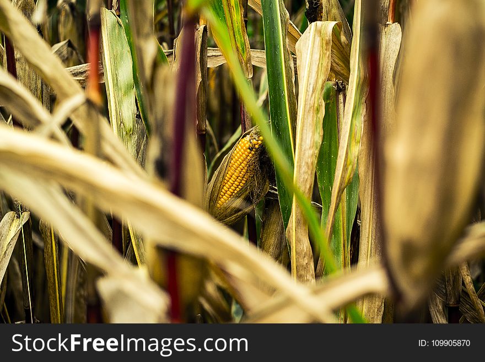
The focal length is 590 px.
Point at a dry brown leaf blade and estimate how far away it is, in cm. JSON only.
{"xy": [308, 136], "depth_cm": 97.3}
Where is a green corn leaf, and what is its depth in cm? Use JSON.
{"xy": [118, 77], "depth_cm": 112.3}
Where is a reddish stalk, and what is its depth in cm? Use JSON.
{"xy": [178, 148], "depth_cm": 66.2}
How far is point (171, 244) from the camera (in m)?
0.660
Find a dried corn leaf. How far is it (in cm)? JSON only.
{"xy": [368, 166], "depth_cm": 103.5}
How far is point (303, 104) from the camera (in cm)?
99.9
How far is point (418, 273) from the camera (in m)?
0.635
